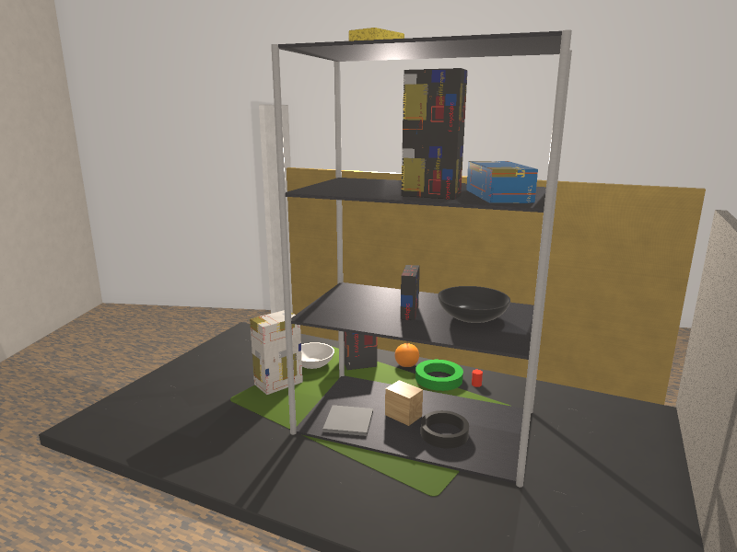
Does the surface at (71, 469) lie farther from the camera than the block at (403, 402)? Return JSON.
Answer:
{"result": true}
Does the box at (409, 292) lie farther from the camera than the surface at (472, 361)? Return JSON.
Answer:
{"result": false}
Does the surface at (402, 409) lie farther from the camera than the surface at (45, 525)? Return JSON.
Answer:
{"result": false}
Does the surface at (408, 452) lie farther from the camera than the surface at (409, 346)? Return JSON.
Answer:
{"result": false}
From this vantage point, how far off is the surface at (450, 378)? In cm, please. Round it. Return JSON.
Answer:
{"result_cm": 122}
Between the surface at (450, 378) and the box at (409, 292), how far is it? In cm, please. Round it. Return JSON.
Answer:
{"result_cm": 35}
What is the Euclidean distance between the block at (403, 402) and the surface at (408, 452)? In cm, please. Round it. Return JSON.
Answer:
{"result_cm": 11}
Give the 3D distance separating the surface at (472, 361) and the surface at (402, 409). In cm, please. Round it. Return JSON.
Answer:
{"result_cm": 65}
